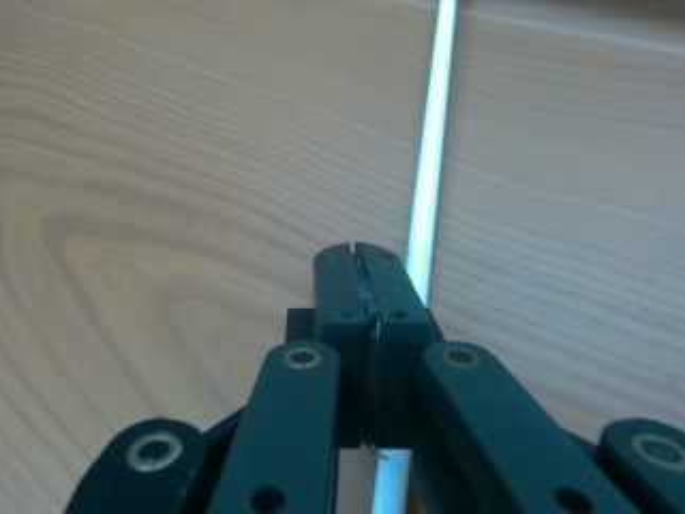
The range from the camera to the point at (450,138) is 0.120 m.
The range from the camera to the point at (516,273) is 0.105 m.
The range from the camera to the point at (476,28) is 0.127 m.
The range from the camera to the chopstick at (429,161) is 0.119 m.
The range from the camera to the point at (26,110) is 0.186 m.
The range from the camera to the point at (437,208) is 0.115 m.
